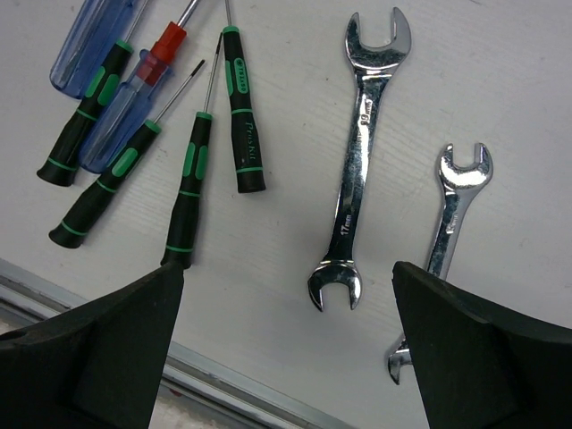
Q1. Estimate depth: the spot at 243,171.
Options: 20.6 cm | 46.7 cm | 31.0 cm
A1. 20.6 cm

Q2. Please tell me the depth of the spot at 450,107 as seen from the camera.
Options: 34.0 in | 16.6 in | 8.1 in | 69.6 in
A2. 8.1 in

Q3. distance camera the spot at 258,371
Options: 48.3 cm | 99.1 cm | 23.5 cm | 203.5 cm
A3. 23.5 cm

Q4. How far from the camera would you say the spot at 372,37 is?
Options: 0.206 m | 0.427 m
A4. 0.206 m

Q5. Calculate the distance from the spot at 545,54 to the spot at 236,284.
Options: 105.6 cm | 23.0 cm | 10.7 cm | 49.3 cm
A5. 23.0 cm

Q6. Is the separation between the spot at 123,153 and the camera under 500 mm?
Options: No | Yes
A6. Yes

